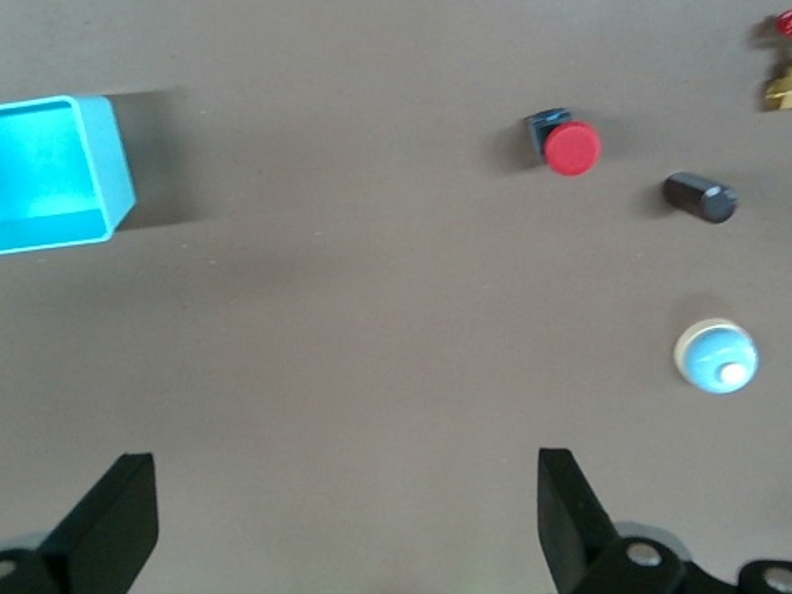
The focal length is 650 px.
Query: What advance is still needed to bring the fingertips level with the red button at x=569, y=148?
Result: About 11.6 in.
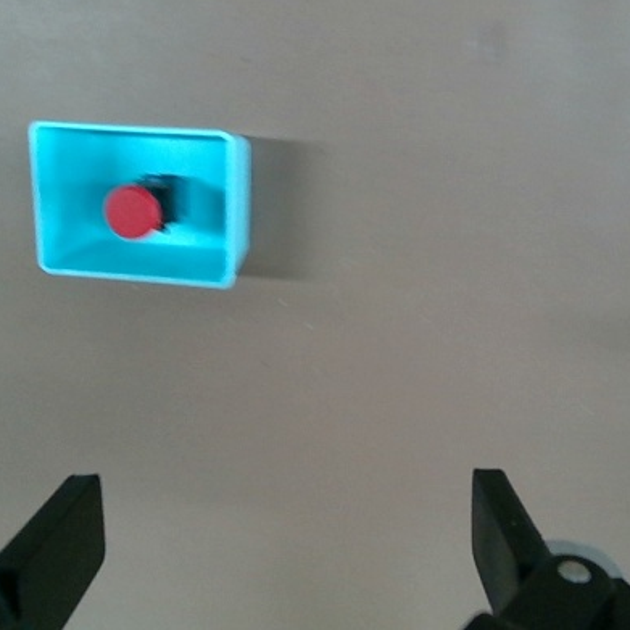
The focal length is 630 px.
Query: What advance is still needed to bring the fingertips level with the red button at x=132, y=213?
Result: About 10.4 in.
